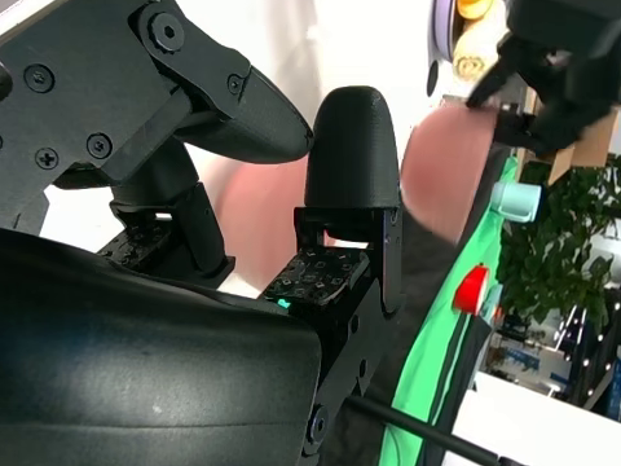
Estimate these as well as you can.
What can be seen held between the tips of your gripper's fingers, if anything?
I can't see anything clearly held between the tips, though a pink object is visible behind the fingers.
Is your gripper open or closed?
It's closed or nearly closed, with the fingertips very near each other.
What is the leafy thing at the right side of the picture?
A green plant.
what's the real distance the lifted bowl at (446, 177) to the spot at pixel (501, 360)
517 cm
